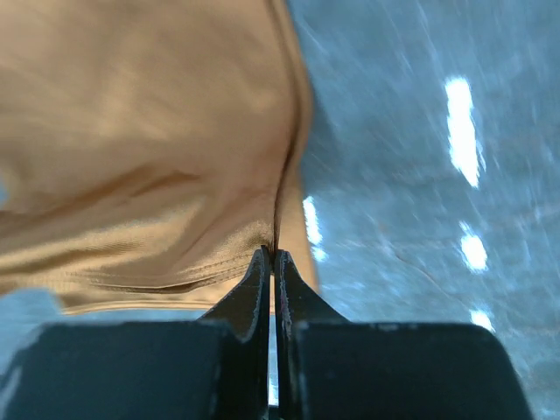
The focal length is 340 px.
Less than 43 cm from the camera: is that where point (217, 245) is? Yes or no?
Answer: yes
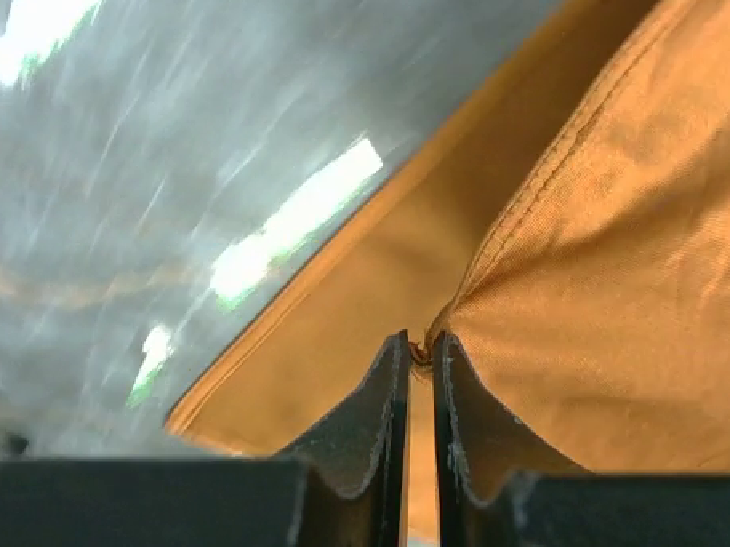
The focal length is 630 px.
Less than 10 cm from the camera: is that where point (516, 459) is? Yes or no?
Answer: yes
